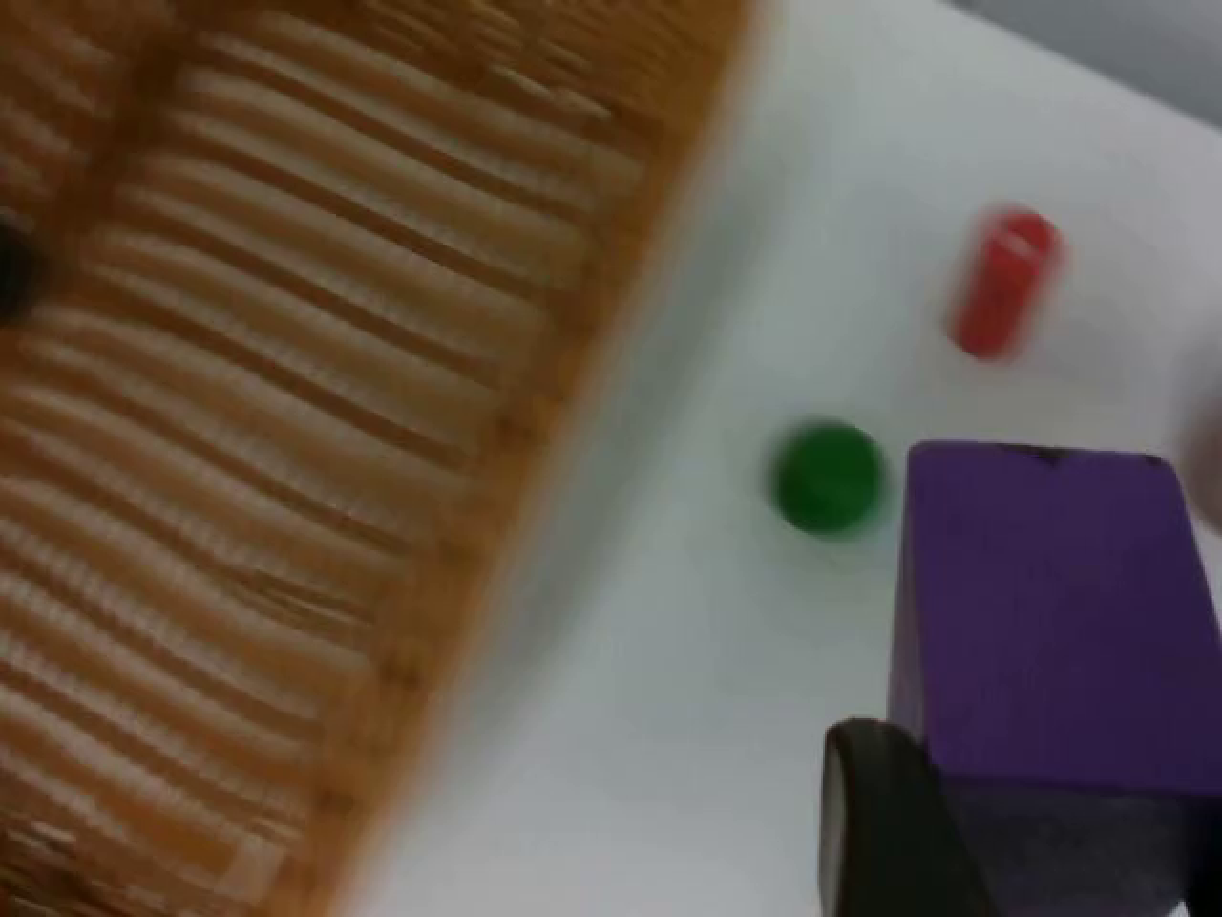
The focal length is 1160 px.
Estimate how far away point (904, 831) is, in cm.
9.2
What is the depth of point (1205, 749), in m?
0.10
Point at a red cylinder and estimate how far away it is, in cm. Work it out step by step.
Pixel: (1003, 281)
Edges: (969, 267), (1040, 301)
Size in the image = √((1040 − 969)² + (301 − 267)²) = 79 px
True size ≈ 3.0 cm
Depth = focal length × true size / size in the image = 1160 × 3.0 / 79 = 44.1 cm
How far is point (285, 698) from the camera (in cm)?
43.4
